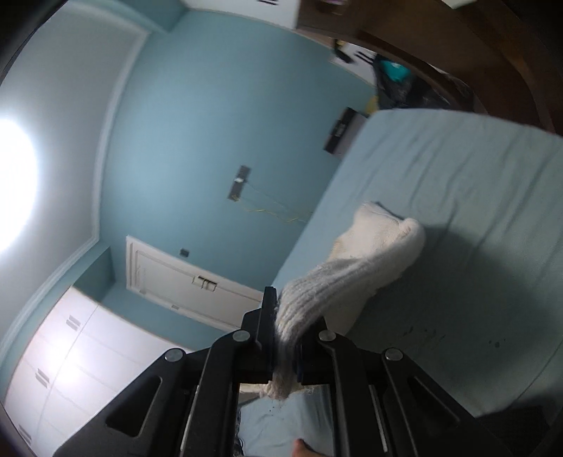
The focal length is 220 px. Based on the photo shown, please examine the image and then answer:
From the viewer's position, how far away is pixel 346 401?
0.165 feet

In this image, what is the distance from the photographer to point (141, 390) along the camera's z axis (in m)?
0.048

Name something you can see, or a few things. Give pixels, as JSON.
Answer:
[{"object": "sweater", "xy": [366, 257]}, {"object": "bed", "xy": [475, 211]}]

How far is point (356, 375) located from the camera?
6.0cm

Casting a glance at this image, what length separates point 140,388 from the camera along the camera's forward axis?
4.9 centimetres

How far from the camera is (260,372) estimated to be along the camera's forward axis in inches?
2.73

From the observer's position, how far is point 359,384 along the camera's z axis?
0.056 metres

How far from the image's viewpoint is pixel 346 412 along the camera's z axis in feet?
0.151
